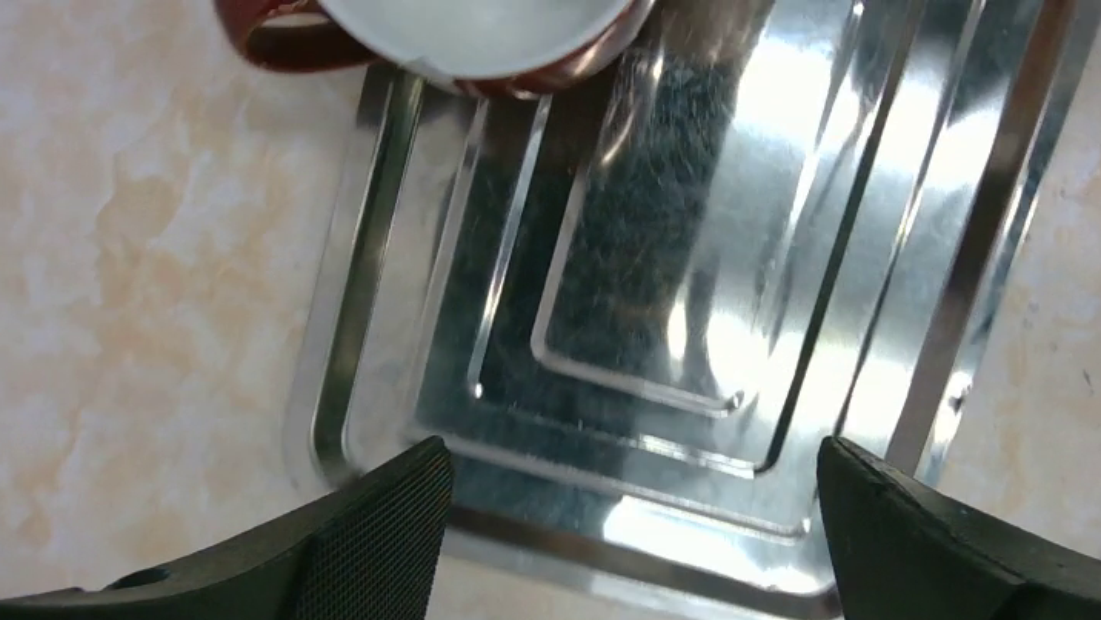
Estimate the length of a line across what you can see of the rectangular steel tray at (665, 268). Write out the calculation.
Physical span ≈ 26.7 cm
Edges: (346, 168), (986, 333)
Apparent span = √((986 - 346)² + (333 - 168)²) = 661 px
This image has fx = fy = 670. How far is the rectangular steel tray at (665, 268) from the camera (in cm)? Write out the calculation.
Distance from the camera = focal length × physical span / apparent span = 670 × 26.7 / 661 = 27.1 cm
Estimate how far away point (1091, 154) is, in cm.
26.5
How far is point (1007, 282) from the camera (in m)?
0.270
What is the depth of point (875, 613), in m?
0.115
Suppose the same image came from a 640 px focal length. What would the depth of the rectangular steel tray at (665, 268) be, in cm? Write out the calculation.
Distance from the camera = focal length × physical span / apparent span = 640 × 26.7 / 661 = 25.9 cm
